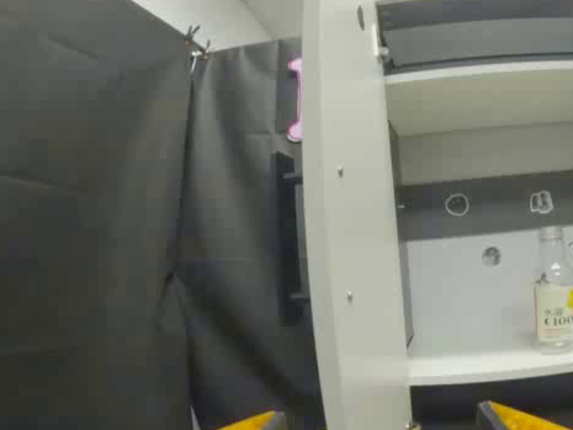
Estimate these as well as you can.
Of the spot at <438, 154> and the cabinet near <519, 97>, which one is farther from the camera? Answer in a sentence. The spot at <438, 154>, it's more distant.
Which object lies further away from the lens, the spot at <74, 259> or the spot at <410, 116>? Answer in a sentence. The spot at <74, 259> is farther.
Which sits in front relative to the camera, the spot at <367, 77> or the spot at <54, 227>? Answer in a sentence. That's the spot at <367, 77>.
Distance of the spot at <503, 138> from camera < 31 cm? no
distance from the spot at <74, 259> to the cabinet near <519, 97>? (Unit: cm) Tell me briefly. Roughly 98 cm in a straight line.
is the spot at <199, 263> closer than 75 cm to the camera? no
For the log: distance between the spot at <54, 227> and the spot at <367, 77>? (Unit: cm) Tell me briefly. Straight line: 76 cm.
